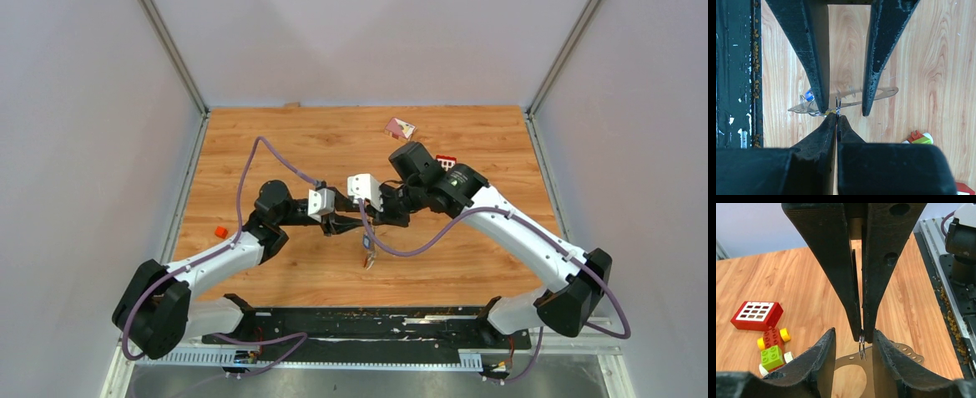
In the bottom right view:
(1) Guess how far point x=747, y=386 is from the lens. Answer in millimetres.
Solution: 33 mm or so.
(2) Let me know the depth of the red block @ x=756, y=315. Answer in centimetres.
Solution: Roughly 48.8 cm from the viewpoint.
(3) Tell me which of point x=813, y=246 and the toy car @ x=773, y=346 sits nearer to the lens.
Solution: Should be point x=813, y=246.
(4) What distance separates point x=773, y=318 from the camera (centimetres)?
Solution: It's 49.1 cm away.
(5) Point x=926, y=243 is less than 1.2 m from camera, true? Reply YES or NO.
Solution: YES
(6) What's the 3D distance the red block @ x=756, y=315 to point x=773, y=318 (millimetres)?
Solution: About 37 mm, straight-line.
